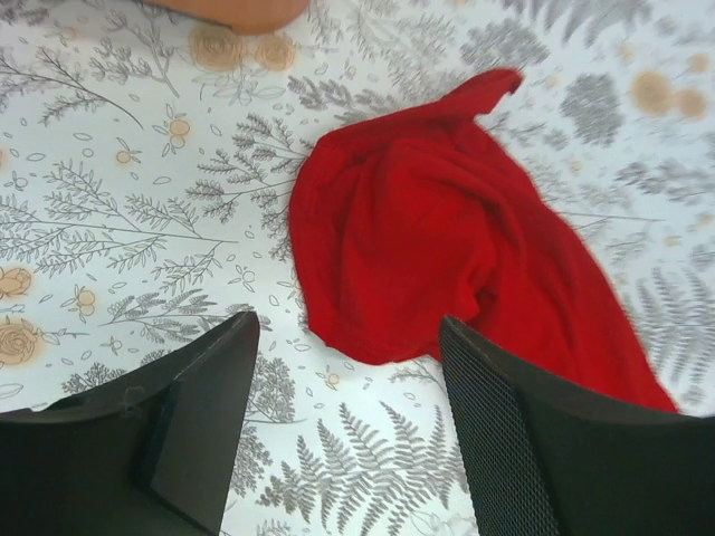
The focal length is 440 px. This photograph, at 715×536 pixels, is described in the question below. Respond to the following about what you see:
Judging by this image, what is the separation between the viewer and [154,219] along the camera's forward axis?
11.65 inches

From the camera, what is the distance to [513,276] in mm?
277

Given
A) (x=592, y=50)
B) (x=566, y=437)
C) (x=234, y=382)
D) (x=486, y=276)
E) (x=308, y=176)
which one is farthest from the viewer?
(x=592, y=50)

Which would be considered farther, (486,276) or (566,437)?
(486,276)

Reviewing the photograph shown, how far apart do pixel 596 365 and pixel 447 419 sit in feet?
0.412

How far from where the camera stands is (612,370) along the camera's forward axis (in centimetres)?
34.4

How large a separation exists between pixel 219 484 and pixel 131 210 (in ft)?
0.773

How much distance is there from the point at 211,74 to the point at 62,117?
0.103 metres

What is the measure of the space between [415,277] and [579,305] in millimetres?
151

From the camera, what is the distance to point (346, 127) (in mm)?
301

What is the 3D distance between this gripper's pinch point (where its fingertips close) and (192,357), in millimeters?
59

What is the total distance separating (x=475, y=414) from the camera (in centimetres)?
10.6

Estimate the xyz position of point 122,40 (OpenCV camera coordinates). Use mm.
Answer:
(-155, -159, 297)

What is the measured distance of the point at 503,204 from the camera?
0.273 metres

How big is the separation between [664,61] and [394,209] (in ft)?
0.994

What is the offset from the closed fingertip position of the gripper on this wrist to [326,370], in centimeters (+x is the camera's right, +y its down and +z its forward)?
(-1.4, 5.2, 16.4)

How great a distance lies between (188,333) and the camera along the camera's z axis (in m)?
0.297

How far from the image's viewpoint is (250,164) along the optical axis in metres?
0.309

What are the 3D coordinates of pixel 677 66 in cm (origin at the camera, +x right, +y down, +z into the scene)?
(28.6, -17.9, 37.7)

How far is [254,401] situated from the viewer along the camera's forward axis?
0.303 m

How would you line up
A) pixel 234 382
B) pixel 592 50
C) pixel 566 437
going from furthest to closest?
pixel 592 50 > pixel 234 382 > pixel 566 437

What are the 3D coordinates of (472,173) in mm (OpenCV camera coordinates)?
(83, -67, 295)

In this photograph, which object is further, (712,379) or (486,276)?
(712,379)

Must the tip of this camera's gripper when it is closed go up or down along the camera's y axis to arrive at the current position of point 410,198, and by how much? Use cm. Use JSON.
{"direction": "up", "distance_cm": 6.3}

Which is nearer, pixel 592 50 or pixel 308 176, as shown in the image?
pixel 308 176

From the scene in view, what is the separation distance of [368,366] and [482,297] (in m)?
0.096

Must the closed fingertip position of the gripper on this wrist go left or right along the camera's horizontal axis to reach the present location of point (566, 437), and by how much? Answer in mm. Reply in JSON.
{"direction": "right", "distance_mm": 33}
